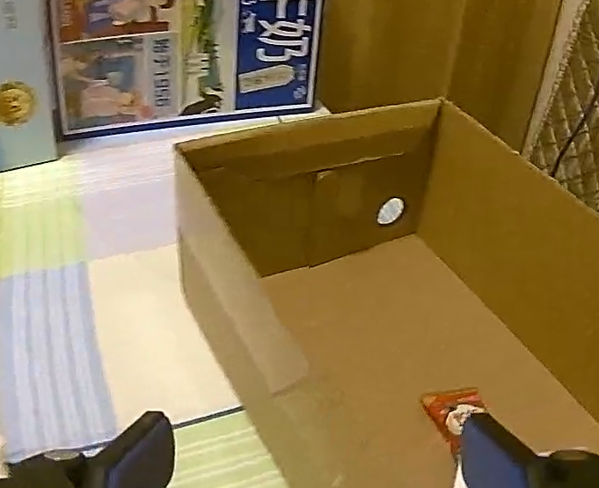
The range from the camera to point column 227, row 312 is 371 mm.
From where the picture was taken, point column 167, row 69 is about 630 mm away.
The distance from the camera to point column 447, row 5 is 836 mm.
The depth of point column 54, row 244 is 512 mm.
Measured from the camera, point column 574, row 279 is 398 mm away.
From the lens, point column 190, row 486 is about 356 mm away.
